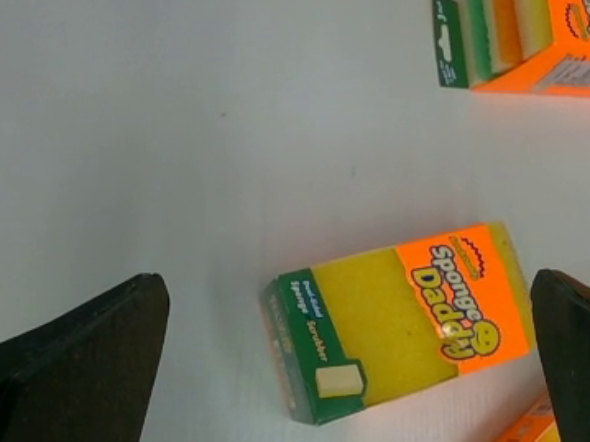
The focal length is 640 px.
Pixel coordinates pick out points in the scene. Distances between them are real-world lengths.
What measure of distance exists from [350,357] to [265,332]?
76 mm

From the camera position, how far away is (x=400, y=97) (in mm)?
412

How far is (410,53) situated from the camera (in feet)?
1.384

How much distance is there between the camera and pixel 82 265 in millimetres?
355

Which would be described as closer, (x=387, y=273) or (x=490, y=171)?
(x=387, y=273)

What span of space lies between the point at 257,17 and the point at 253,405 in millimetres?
237

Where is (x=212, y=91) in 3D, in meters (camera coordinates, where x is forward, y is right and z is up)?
(0.393, -0.049, 0.079)

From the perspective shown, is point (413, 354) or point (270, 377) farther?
point (270, 377)

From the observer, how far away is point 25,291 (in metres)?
0.347

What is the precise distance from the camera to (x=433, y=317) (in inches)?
12.10

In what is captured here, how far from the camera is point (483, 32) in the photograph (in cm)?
41.1

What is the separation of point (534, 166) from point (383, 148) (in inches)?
4.12

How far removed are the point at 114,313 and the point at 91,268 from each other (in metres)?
0.244

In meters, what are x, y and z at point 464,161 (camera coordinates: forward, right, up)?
(0.407, 0.109, 0.038)

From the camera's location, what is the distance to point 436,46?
0.426 metres

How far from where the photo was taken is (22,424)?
91mm

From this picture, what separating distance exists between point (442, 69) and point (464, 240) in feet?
0.497

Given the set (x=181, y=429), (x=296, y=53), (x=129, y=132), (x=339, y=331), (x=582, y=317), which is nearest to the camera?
(x=582, y=317)

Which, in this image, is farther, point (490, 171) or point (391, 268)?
point (490, 171)

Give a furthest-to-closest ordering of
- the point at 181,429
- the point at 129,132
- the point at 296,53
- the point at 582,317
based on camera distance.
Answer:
the point at 296,53 > the point at 129,132 > the point at 181,429 > the point at 582,317

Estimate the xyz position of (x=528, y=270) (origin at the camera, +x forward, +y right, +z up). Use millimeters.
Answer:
(394, 147, -31)

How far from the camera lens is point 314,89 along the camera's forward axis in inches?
15.89

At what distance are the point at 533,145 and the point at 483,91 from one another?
0.161 ft
